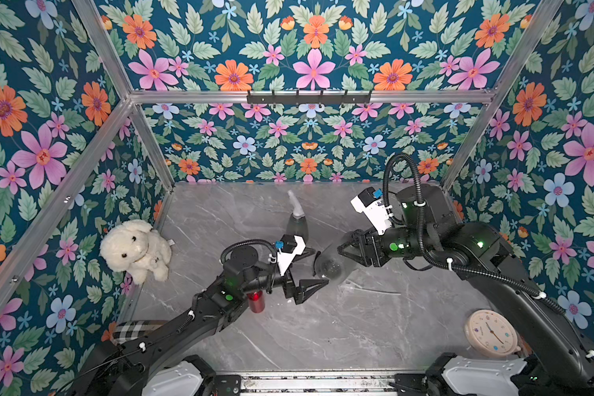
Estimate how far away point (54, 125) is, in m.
0.69
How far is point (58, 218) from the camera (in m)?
0.65
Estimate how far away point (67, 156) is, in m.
0.73
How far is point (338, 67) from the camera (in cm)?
89.3
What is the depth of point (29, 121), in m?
0.62
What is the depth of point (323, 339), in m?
0.84
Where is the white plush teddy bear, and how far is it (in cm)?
(134, 247), 83.5 cm
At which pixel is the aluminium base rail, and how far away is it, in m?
(227, 389), 0.756 m
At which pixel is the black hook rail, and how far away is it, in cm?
(274, 99), 93.8 cm
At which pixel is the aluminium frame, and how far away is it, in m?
(132, 101), 0.949 m
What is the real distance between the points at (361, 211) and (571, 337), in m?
0.35
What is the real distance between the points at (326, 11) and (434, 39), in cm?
32.5
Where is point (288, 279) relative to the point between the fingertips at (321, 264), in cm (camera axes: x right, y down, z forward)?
-7.8, 1.9, -7.3
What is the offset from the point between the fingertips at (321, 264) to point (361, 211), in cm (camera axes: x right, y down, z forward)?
7.0, -12.9, -12.2
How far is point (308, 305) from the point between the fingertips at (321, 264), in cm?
26.5
